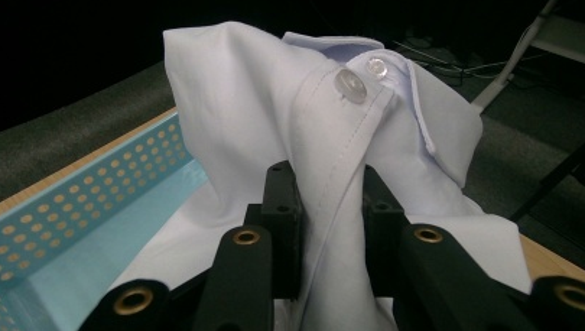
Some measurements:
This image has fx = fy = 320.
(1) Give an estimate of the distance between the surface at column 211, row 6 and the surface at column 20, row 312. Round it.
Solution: 1.59 meters.
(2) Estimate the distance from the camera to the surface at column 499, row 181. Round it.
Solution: 1.30 meters.
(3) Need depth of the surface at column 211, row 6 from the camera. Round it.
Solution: 1.56 meters.
